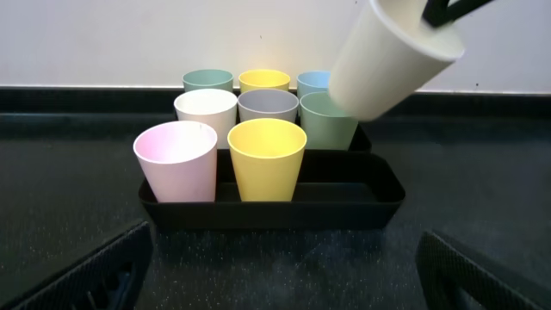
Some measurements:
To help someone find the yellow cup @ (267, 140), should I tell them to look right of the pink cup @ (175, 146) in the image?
Yes
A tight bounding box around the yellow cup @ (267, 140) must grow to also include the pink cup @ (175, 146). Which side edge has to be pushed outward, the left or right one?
Left
